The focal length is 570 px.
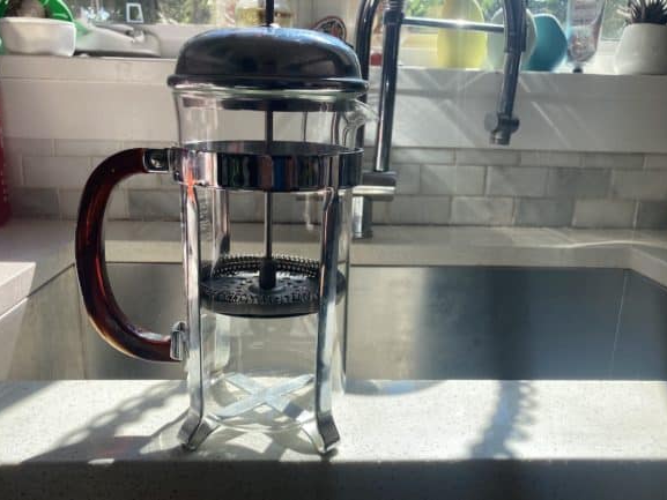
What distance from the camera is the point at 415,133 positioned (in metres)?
1.02

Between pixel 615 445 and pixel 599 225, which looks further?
pixel 599 225

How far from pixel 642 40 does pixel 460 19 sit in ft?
1.11

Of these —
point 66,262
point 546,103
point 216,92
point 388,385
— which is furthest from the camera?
point 546,103

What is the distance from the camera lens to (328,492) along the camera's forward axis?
1.19 ft

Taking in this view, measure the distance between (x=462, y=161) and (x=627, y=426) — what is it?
2.31 ft

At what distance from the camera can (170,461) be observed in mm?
359

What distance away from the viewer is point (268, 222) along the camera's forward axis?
0.45 meters

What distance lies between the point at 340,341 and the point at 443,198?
675 mm

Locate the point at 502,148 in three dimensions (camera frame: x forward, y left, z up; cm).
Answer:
(104, -31, 19)

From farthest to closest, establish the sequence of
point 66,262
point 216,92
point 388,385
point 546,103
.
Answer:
1. point 546,103
2. point 66,262
3. point 388,385
4. point 216,92

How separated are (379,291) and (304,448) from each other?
1.82ft

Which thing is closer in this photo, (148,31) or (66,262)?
(66,262)

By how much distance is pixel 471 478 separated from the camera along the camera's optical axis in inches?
14.4

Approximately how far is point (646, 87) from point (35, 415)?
43.2 inches

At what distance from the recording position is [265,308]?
37cm

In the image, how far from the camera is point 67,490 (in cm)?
36

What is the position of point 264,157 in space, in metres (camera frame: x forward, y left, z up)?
(0.33, 0.04, 0.05)

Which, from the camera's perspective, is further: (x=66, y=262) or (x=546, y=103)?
(x=546, y=103)

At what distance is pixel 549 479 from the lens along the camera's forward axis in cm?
37

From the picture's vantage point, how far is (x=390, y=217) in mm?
1061

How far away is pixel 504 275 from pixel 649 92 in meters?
0.45

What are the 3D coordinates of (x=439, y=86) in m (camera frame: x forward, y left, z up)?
(1.00, -0.19, 0.29)
